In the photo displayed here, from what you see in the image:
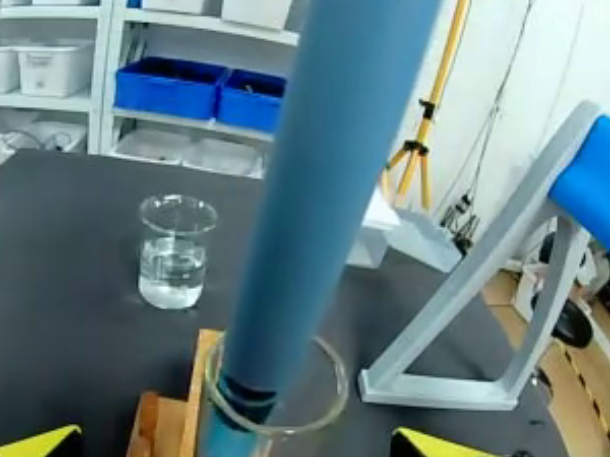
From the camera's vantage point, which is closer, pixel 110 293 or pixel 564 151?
pixel 564 151

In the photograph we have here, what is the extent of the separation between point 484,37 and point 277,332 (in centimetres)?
256.7

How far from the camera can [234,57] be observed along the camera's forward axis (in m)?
2.110

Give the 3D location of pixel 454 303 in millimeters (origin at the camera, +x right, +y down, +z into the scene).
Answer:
(105, 49, 283)

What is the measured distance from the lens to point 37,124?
5.835 ft

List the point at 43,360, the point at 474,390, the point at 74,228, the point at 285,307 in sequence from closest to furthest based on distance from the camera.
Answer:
the point at 285,307
the point at 43,360
the point at 474,390
the point at 74,228

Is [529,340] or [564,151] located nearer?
[564,151]

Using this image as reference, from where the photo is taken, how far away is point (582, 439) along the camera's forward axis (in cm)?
142.7

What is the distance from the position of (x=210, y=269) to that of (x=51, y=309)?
0.541ft

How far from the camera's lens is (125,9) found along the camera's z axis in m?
1.438

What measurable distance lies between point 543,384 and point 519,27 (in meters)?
1.921

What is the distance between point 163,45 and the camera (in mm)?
2025

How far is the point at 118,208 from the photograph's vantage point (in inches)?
19.09

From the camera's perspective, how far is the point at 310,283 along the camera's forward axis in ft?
0.218

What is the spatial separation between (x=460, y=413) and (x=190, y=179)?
1.532 feet

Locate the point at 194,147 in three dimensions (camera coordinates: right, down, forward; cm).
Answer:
(-51.1, -39.2, 195.7)

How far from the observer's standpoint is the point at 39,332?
0.286 m
